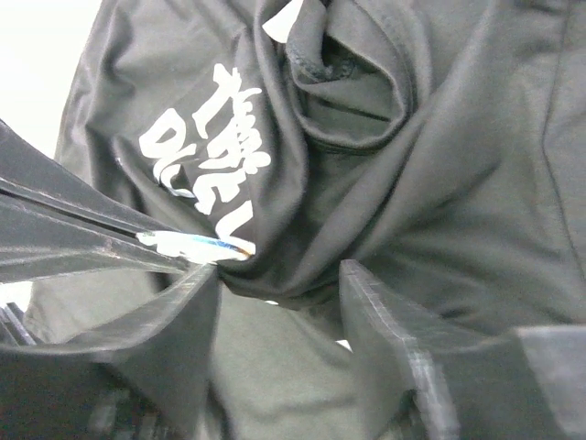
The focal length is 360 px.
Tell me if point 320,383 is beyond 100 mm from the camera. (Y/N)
Y
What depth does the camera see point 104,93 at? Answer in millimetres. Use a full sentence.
Point 104,93 has a depth from the camera of 300 mm.
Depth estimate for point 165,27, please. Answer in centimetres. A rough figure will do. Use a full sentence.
The range from the camera to point 165,27 is 25 cm.
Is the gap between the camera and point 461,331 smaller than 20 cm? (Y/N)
Y
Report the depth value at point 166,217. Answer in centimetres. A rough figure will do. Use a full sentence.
In camera coordinates, point 166,217 has a depth of 26 cm.
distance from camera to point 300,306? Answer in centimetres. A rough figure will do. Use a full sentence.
The distance from the camera to point 300,306 is 18 cm.
